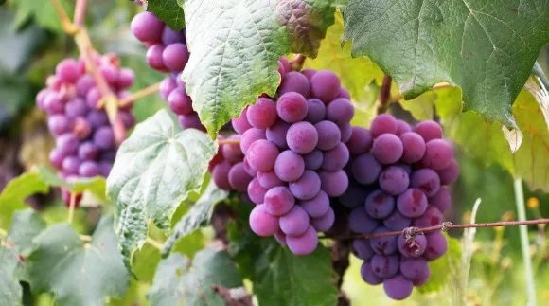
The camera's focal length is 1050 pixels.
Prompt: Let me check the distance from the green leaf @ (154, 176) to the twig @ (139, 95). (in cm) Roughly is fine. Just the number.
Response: 27

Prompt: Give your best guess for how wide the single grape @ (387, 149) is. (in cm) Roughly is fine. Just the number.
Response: 2

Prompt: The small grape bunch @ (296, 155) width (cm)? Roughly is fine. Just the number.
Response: 6

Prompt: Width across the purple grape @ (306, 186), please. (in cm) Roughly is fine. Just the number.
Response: 2

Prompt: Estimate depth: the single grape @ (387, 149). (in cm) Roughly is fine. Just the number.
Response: 64

